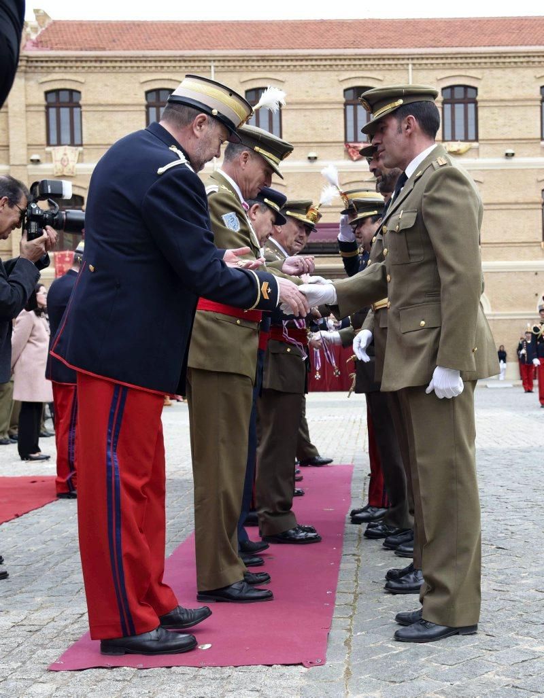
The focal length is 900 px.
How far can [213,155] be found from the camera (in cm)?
389

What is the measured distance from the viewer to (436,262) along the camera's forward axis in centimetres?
366

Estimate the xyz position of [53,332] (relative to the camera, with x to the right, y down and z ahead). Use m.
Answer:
(-1.88, -0.14, 7.71)

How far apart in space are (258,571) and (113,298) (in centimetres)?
211

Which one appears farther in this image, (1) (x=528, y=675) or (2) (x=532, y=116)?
(2) (x=532, y=116)

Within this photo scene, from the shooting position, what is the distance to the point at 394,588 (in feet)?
13.9

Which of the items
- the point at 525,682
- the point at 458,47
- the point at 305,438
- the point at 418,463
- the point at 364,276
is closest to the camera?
the point at 525,682

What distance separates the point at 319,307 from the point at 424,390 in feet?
7.74

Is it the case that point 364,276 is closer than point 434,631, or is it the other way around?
point 434,631

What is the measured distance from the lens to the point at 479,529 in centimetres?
362

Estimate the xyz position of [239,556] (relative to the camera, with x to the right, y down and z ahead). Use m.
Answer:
(-0.18, 1.14, 4.93)

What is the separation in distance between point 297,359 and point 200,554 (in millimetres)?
1932

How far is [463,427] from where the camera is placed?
3629mm

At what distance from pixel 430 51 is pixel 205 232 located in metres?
30.3

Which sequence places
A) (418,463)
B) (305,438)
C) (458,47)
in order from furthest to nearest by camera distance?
(458,47)
(305,438)
(418,463)

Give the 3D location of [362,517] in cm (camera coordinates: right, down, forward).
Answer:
(62, 116, 616)

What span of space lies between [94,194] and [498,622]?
7.82ft

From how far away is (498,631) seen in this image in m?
3.58

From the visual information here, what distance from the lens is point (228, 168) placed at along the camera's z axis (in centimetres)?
469

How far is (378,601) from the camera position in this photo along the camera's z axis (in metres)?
4.13

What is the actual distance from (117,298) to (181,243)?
32 centimetres

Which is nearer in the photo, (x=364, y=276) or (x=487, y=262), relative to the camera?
(x=364, y=276)

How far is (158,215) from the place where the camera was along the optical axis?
11.0 feet
